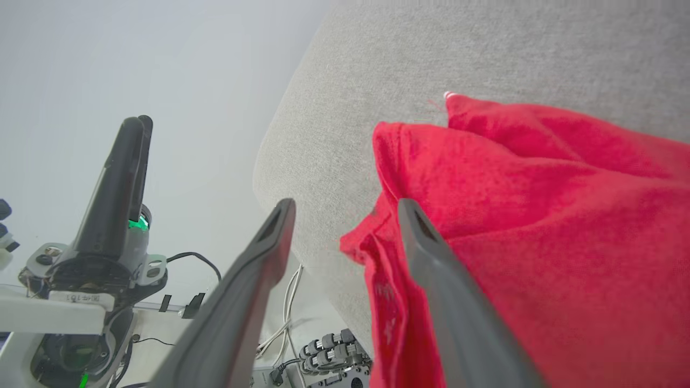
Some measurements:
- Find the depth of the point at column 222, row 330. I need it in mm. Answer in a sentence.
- The camera sees the point at column 222, row 330 at a depth of 61 mm.
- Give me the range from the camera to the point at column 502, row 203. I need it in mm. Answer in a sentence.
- Looking through the camera, the point at column 502, row 203 is about 131 mm away.
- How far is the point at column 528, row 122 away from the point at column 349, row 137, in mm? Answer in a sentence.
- As the crow flies, the point at column 528, row 122 to the point at column 349, row 137 is 163 mm.
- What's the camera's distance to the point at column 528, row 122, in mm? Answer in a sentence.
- Measured from the camera, the point at column 528, row 122 is 129 mm away.
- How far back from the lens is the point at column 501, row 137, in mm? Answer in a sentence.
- The estimated depth of the point at column 501, row 137 from the camera is 140 mm.
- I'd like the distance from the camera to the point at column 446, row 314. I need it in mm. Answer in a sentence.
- The depth at the point at column 446, row 314 is 69 mm.
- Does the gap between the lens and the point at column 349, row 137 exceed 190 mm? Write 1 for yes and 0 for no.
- 1
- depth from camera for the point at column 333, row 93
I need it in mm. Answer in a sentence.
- From the viewpoint of this photo, the point at column 333, row 93 is 319 mm away.
